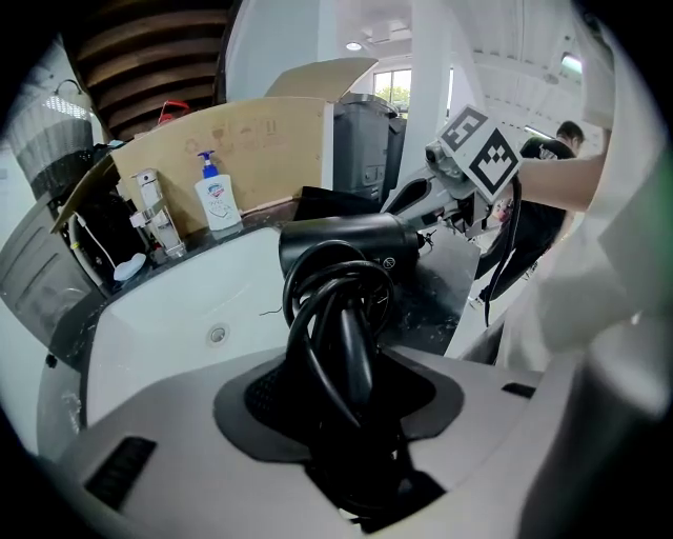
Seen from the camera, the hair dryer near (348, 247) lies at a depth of 115 mm.
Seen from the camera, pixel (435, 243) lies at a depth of 280 mm.
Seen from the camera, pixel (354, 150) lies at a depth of 811 mm.
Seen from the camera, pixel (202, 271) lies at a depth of 271 mm.
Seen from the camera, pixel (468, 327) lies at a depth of 1115 mm.
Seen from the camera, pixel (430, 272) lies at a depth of 217 mm.
